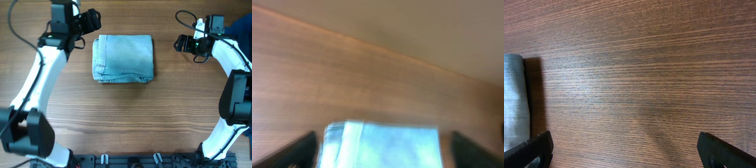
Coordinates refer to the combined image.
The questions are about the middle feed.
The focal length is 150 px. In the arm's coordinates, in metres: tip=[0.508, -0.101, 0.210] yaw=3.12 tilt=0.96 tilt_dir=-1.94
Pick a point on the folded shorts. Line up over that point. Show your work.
Folded shorts: at (385, 144)
Spot straight below the gripper: (331, 146)
Offset right in the picture ≈ 0.111 m
Offset up in the picture ≈ 0.006 m
Picture right, in the arm's axes = (cos(yaw), sin(yaw)) = (cos(3.12), sin(3.12)) = (-1.000, 0.022)
Picture up, in the arm's axes = (-sin(yaw), cos(yaw)) = (-0.022, -1.000)
Move = offset right × picture right + offset up × picture up = 0.111 × (-1.000, 0.022) + 0.006 × (-0.022, -1.000) = (-0.111, -0.004) m
Target = tip + move = (0.508, -0.101) + (-0.111, -0.004) = (0.397, -0.105) m
Length of the move = √((-0.111)² + (-0.004)²) = 0.111 m
Lined up to begin with (within 0.02 m)? 0.111 ≥ 0.02, so no
